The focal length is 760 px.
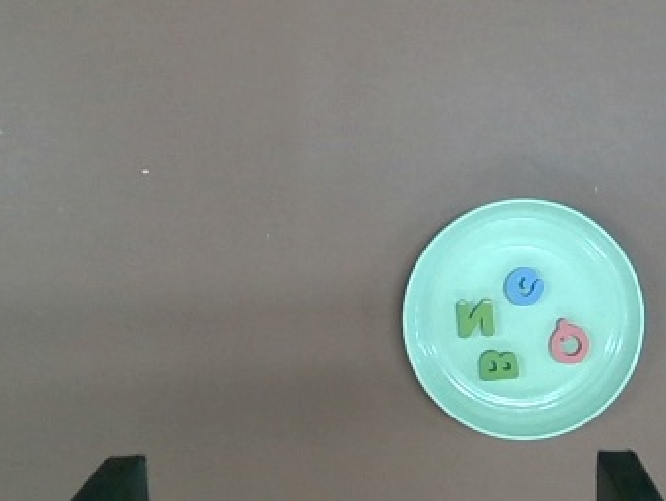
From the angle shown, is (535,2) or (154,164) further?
(154,164)

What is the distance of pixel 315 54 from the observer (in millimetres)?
650

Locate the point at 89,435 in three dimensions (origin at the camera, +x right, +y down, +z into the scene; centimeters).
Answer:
(-20.9, 15.9, 70.2)

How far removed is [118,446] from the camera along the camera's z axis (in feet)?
2.29

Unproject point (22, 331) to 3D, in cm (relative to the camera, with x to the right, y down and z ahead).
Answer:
(-26.8, 6.9, 70.4)

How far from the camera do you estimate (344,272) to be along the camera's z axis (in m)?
0.66

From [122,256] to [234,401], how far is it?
159 mm

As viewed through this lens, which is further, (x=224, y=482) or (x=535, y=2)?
(x=224, y=482)

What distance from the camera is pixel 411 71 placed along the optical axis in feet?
2.10

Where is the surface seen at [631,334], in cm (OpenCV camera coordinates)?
(24.7, 7.1, 61.3)

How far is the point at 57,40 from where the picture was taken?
26.83 inches

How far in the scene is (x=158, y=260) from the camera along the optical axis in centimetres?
68.2

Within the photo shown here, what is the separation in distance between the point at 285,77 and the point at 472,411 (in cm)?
32.5

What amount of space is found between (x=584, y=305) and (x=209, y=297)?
321 mm

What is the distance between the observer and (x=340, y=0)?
0.64 meters

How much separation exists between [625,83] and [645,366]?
242mm

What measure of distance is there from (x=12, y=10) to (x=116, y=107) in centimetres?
12.7

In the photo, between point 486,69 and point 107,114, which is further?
point 107,114

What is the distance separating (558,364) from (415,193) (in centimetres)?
18.9

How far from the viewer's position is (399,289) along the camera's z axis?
655mm

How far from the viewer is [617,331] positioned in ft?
2.04
